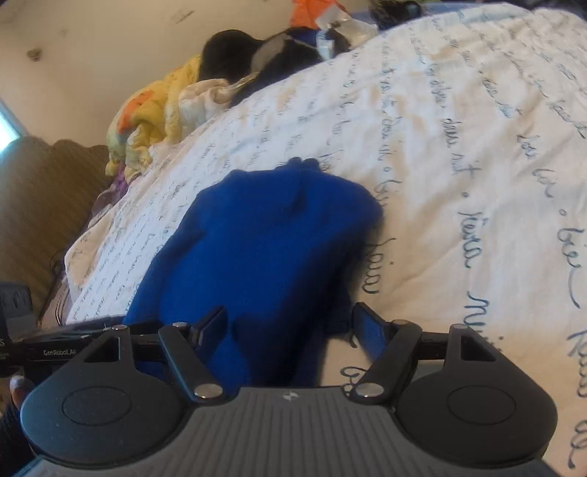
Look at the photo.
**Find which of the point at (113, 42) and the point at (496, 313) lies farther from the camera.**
the point at (113, 42)

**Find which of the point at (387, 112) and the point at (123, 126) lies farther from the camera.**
the point at (123, 126)

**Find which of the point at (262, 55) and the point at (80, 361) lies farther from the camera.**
the point at (262, 55)

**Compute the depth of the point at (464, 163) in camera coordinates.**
approx. 0.187 m

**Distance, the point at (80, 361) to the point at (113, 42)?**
approx. 2.559 m

